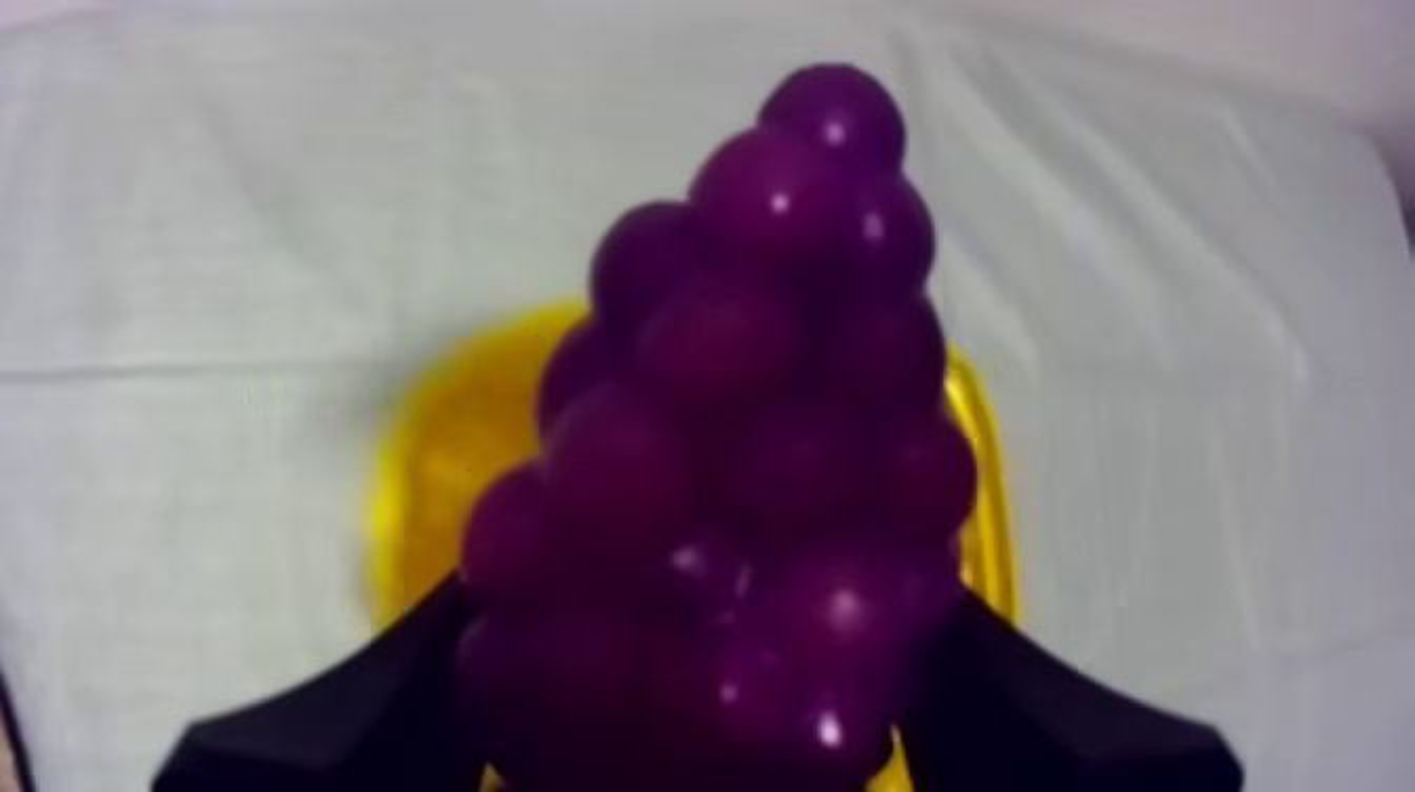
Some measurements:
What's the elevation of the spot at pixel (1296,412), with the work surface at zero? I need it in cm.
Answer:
It's 0.0 centimeters up.
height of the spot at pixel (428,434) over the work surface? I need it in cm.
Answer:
It's 10.5 centimeters up.
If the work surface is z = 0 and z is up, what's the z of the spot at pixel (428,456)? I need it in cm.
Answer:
Its height is 10.5 centimeters.
